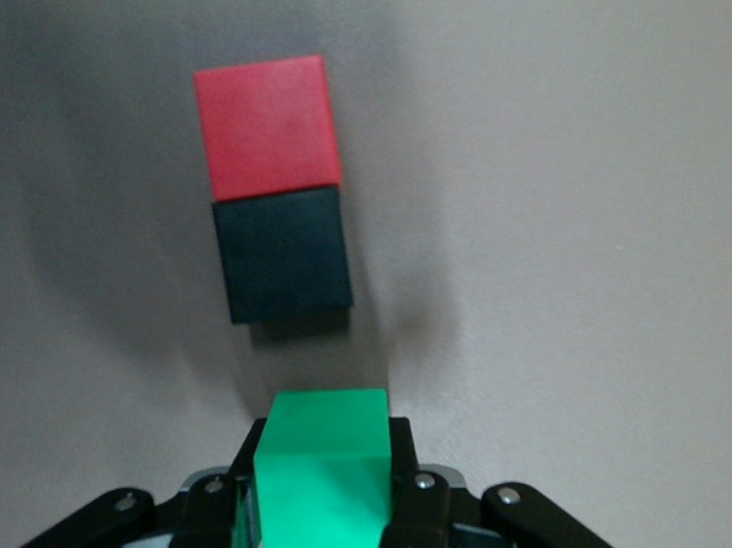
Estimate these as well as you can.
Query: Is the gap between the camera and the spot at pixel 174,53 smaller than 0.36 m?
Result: yes
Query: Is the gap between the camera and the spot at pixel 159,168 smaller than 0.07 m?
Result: no
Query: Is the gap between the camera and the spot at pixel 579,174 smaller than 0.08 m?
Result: no
